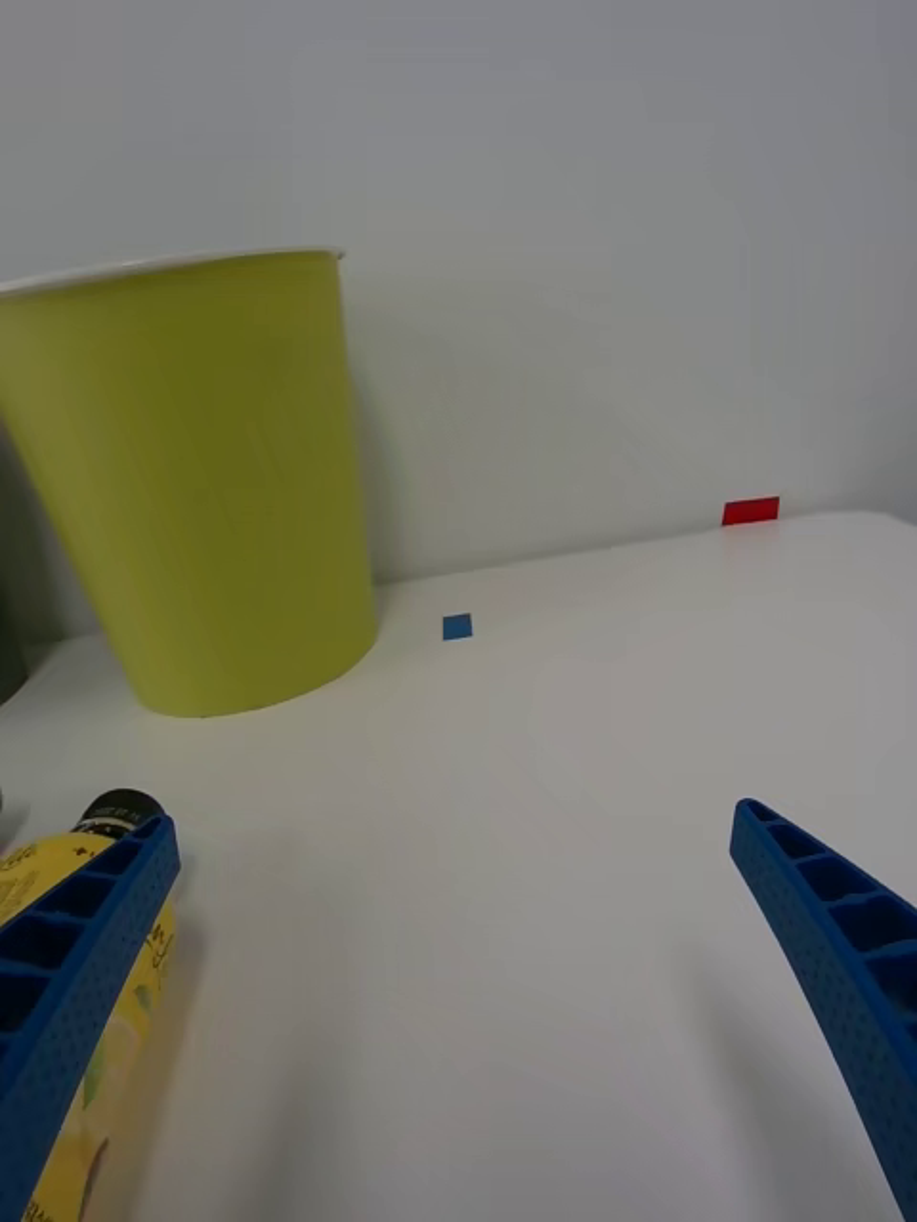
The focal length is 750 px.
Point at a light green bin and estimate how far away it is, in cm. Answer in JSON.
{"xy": [201, 501], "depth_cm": 37.5}
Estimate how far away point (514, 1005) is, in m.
0.224
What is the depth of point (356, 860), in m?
0.294
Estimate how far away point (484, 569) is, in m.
0.582
